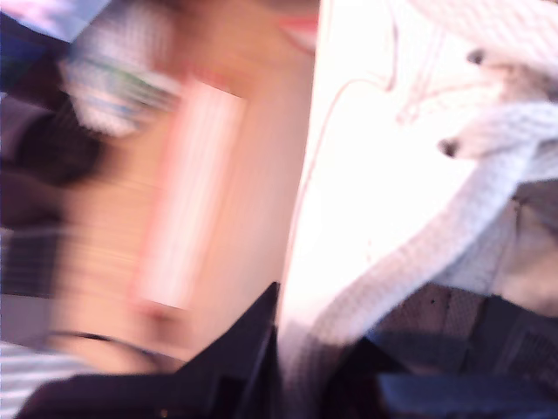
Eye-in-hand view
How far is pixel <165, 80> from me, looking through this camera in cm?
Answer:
60.6 centimeters.
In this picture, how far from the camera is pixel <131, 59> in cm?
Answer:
62.8 centimeters.
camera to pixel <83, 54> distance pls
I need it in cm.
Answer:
65.8 centimeters.
